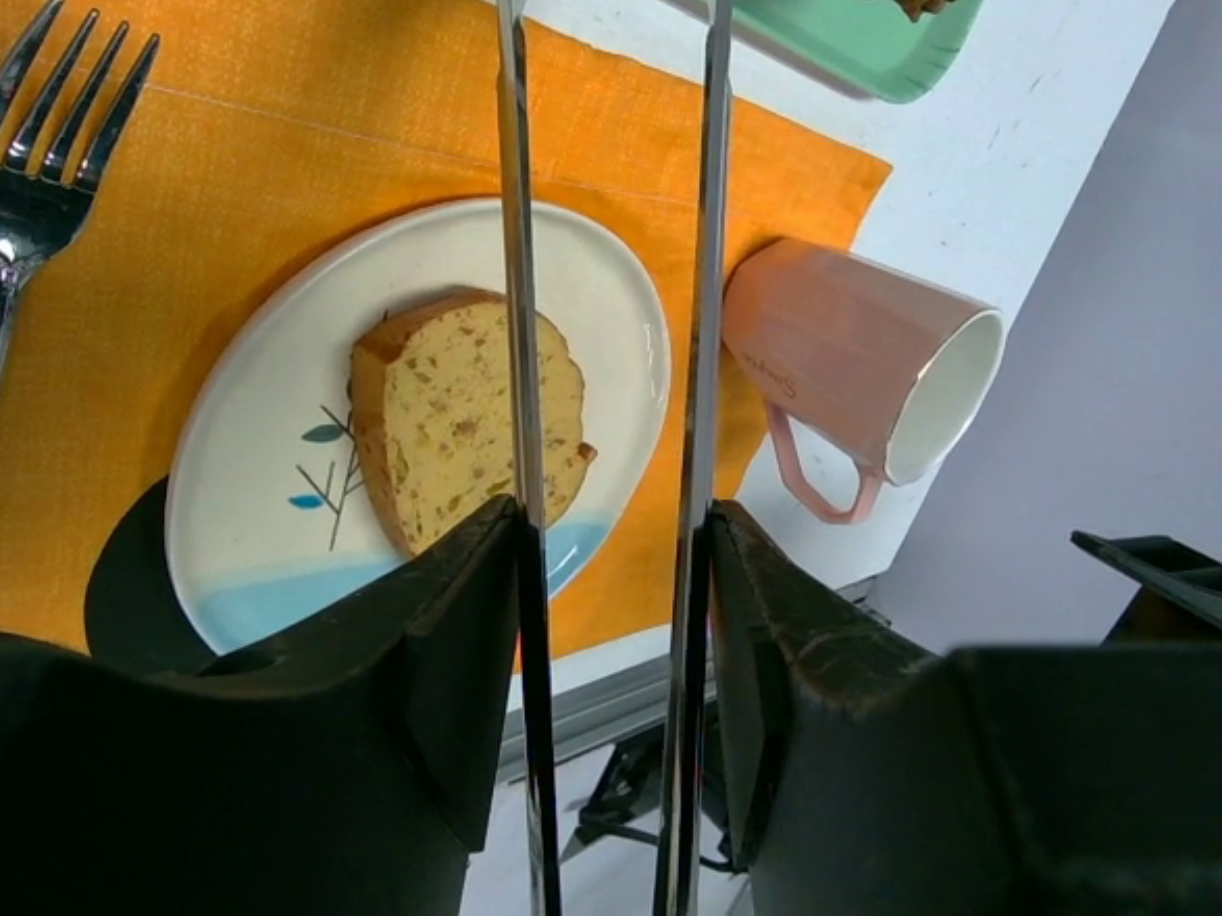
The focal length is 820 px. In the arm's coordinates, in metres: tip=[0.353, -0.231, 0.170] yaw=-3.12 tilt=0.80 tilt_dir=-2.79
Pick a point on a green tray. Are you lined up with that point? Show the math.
Green tray: at (860, 46)
Spot straight below the gripper: (276, 265)
Offset right in the image: about 0.272 m
Offset up in the image: about 0.016 m
Image right, in the arm's axes = (cos(yaw), sin(yaw)) = (cos(-3.12), sin(-3.12)) = (-1.000, -0.022)
Image up, in the arm's axes = (-sin(yaw), cos(yaw)) = (0.022, -1.000)
Move = offset right * image right + offset up * image up = 0.272 * (-1.000, -0.022) + 0.016 * (0.022, -1.000) = (-0.272, -0.022) m
Target = tip + move = (0.353, -0.231) + (-0.272, -0.022) = (0.081, -0.253) m
Distance to move = sqrt((-0.272)^2 + (-0.022)^2) = 0.273 m
Lined up (within 0.02 m)? 0.273 >= 0.02, so no
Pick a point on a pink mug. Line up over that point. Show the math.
Pink mug: at (856, 348)
Spot straight below the gripper: (276, 265)
Offset right in the image: about 0.184 m
Offset up in the image: about -0.073 m
Image right, in the arm's axes = (cos(yaw), sin(yaw)) = (cos(-3.12), sin(-3.12)) = (-1.000, -0.022)
Image up, in the arm's axes = (-sin(yaw), cos(yaw)) = (0.022, -1.000)
Move = offset right * image right + offset up * image up = 0.184 * (-1.000, -0.022) + (-0.073) * (0.022, -1.000) = (-0.186, 0.069) m
Target = tip + move = (0.353, -0.231) + (-0.186, 0.069) = (0.167, -0.162) m
Distance to move = sqrt((-0.186)^2 + 0.069^2) = 0.198 m
Lined up before the move (within 0.02 m)? 0.198 >= 0.02, so no
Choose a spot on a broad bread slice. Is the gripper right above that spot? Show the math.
Broad bread slice: at (431, 373)
Spot straight below the gripper: (276, 265)
Offset right in the image: about 0.028 m
Offset up in the image: about -0.038 m
Image right, in the arm's axes = (cos(yaw), sin(yaw)) = (cos(-3.12), sin(-3.12)) = (-1.000, -0.022)
Image up, in the arm's axes = (-sin(yaw), cos(yaw)) = (0.022, -1.000)
Move = offset right * image right + offset up * image up = 0.028 * (-1.000, -0.022) + (-0.038) * (0.022, -1.000) = (-0.029, 0.037) m
Target = tip + move = (0.353, -0.231) + (-0.029, 0.037) = (0.324, -0.194) m
Distance to move = sqrt((-0.029)^2 + 0.037^2) = 0.047 m
Lined up (within 0.02 m)? 0.047 >= 0.02, so no
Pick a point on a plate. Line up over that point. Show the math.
Plate: at (273, 536)
Spot straight below the gripper: (276, 265)
Offset right in the image: about -0.027 m
Offset up in the image: about -0.090 m
Image right, in the arm's axes = (cos(yaw), sin(yaw)) = (cos(-3.12), sin(-3.12)) = (-1.000, -0.022)
Image up, in the arm's axes = (-sin(yaw), cos(yaw)) = (0.022, -1.000)
Move = offset right * image right + offset up * image up = -0.027 * (-1.000, -0.022) + (-0.090) * (0.022, -1.000) = (0.025, 0.091) m
Target = tip + move = (0.353, -0.231) + (0.025, 0.091) = (0.378, -0.140) m
Distance to move = sqrt(0.025^2 + 0.091^2) = 0.094 m
Lined up before the move (within 0.02 m)? 0.094 >= 0.02, so no
